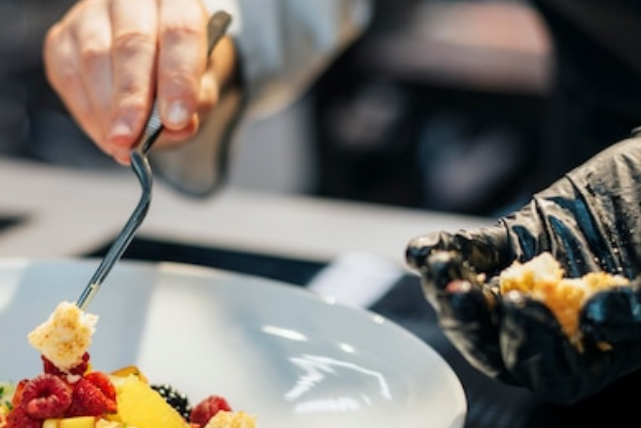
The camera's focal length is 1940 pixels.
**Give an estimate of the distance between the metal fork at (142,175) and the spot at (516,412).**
Around 192 millimetres

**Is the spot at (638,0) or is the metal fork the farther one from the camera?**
The spot at (638,0)

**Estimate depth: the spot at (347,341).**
Around 814 millimetres

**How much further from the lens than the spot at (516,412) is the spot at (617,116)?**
Around 260 millimetres

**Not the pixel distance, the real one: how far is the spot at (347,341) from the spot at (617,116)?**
Around 347 millimetres

